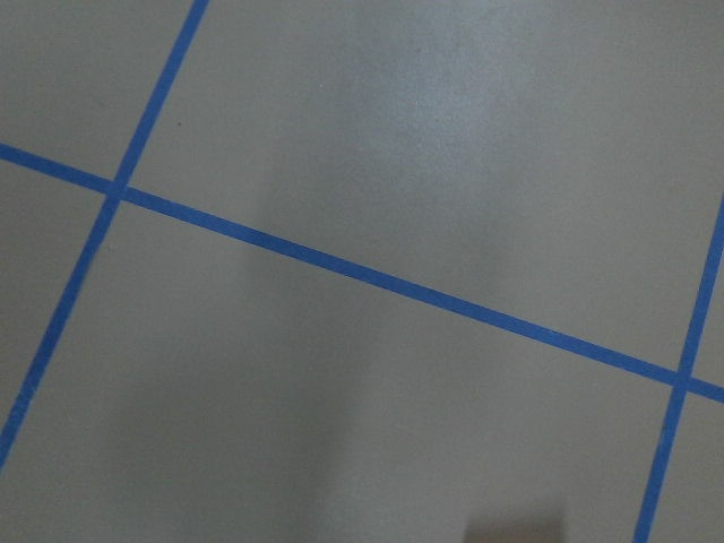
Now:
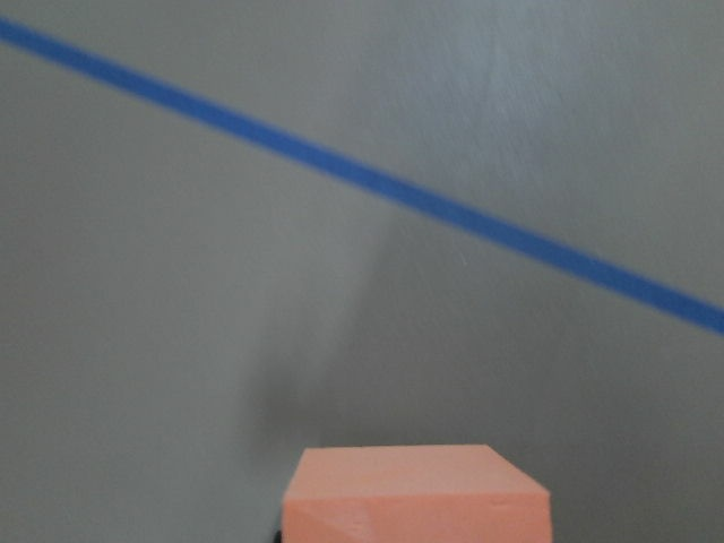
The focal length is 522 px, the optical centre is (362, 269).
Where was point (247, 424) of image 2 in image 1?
[352, 449]
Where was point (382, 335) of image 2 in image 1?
[428, 388]
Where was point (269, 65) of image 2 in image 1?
[342, 215]
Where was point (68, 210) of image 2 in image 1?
[222, 322]
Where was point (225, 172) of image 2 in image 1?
[321, 290]
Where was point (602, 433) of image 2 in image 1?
[560, 436]
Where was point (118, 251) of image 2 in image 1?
[259, 347]
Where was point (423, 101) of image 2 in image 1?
[443, 235]
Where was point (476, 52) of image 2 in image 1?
[474, 199]
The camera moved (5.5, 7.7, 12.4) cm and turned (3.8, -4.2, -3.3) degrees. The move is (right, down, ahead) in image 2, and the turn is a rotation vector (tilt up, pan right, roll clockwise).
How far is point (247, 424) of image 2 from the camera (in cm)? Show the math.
Same point in image 1: (352, 449)
Lens distortion: small
Corrected for the turn = (352, 449) rotated by (-3.8, 4.2, 3.3) degrees = (379, 489)
Shift in x = 379 - 247 = 132 px
Pixels from centre = 379 - 362 = 17 px
Depth = (focal length * move right - pixels from centre * move ahead) / shift = (522 * 5.5 - 17 * 12.4) / 132 = (2871 - 210.8) / 132 = 2660.2 / 132 = 20.2 cm
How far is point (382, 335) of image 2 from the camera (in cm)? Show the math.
Same point in image 1: (428, 388)
Lens distortion: small
Corrected for the turn = (428, 388) rotated by (-3.8, 4.2, 3.3) degrees = (461, 432)
Shift in y = 432 - 335 = 97 px
Pixels from centre = 432 - 269 = 163 px
Depth = (focal length * move down - pixels from centre * move ahead) / shift = (522 * 7.7 - 163 * 12.4) / 97 = (4019.4 - 2021.2) / 97 = 1998.2 / 97 = 20.6 cm
